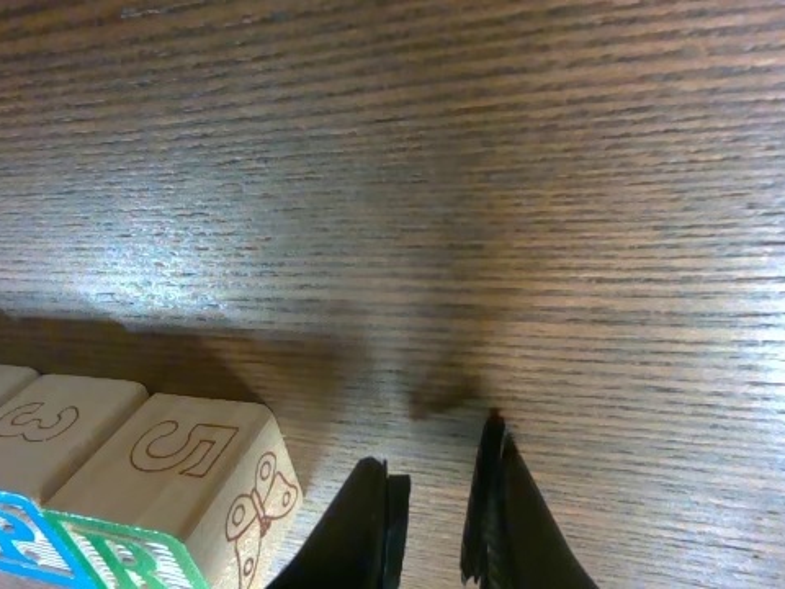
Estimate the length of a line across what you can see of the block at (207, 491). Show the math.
Real size ~ 4.5 cm
Edge pixels: (61, 489), (300, 493)
Apparent size = sqrt((300 - 61)**2 + (493 - 489)**2) = 239 px
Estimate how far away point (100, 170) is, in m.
0.088
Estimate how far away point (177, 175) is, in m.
0.084
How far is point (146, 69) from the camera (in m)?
0.076
